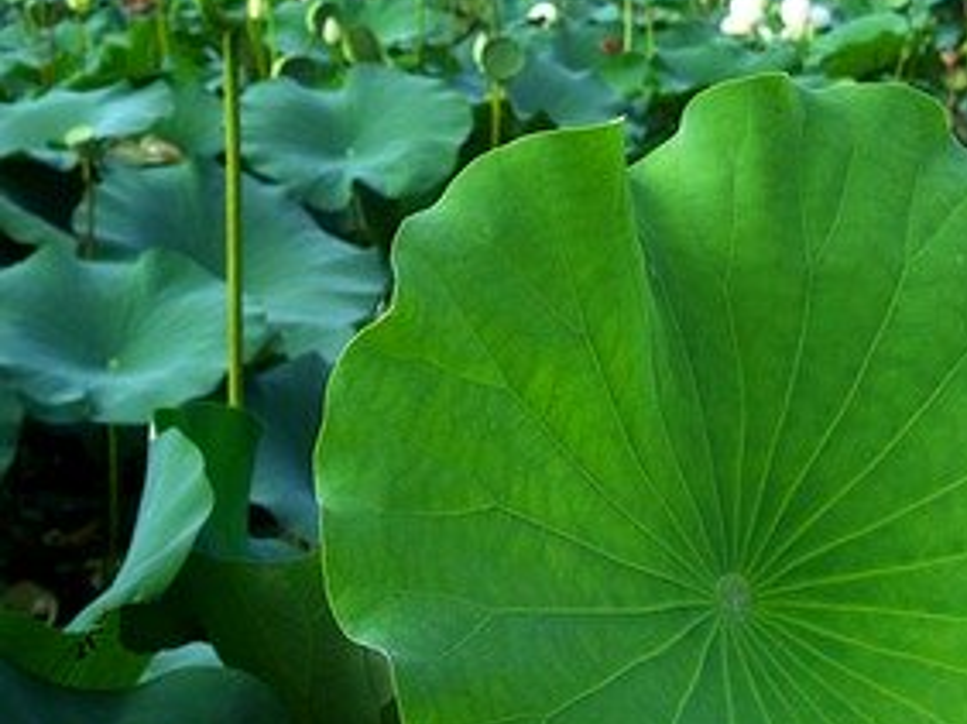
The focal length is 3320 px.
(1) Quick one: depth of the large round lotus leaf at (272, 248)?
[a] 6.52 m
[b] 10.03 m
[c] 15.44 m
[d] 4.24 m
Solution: d
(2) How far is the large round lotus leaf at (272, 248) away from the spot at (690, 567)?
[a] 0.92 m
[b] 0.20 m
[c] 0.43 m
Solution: a
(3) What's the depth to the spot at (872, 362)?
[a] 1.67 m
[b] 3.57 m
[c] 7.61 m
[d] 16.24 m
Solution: b
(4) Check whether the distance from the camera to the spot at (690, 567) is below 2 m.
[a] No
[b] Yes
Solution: a
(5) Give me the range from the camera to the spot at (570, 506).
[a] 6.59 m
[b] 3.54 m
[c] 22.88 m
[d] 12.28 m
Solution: b
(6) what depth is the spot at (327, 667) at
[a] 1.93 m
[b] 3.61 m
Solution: b
